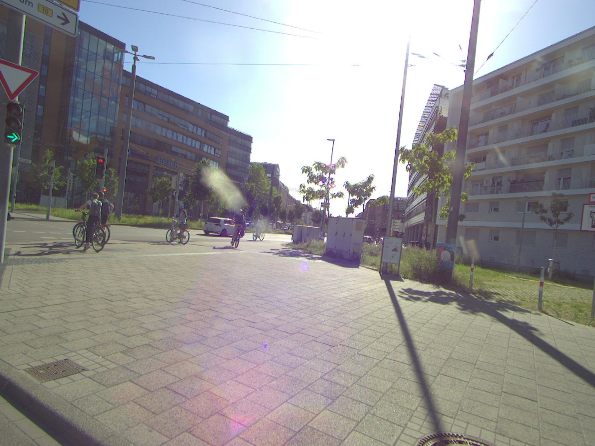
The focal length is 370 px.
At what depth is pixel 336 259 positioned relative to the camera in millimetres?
16432

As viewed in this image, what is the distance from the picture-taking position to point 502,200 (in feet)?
130

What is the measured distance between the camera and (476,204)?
1704 inches

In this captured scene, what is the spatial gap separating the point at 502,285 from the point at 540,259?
27.6 metres

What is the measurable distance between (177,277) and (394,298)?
4719mm

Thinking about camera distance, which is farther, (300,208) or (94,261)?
(300,208)

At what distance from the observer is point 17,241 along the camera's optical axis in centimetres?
1217

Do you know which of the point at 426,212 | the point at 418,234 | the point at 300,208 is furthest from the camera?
the point at 300,208

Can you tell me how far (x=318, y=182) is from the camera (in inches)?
900

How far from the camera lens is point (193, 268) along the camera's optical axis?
372 inches

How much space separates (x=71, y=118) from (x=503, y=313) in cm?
7003

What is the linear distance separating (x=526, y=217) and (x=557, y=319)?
34.2 metres

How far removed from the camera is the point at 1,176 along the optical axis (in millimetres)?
53693

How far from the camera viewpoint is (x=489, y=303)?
27.4ft

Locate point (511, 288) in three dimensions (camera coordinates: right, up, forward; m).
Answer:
(7.38, -2.18, 12.44)

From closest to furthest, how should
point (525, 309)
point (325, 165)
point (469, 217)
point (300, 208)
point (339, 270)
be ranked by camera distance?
point (525, 309)
point (339, 270)
point (325, 165)
point (469, 217)
point (300, 208)

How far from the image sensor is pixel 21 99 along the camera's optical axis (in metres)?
7.77

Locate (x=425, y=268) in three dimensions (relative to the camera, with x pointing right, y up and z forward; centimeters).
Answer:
(415, -141, 1171)

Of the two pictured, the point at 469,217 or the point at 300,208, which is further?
the point at 300,208

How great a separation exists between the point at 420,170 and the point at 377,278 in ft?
18.3

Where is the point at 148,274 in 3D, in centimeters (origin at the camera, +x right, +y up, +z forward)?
(-326, -109, 810)

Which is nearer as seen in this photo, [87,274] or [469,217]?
[87,274]

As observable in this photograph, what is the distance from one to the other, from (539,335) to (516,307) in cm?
279
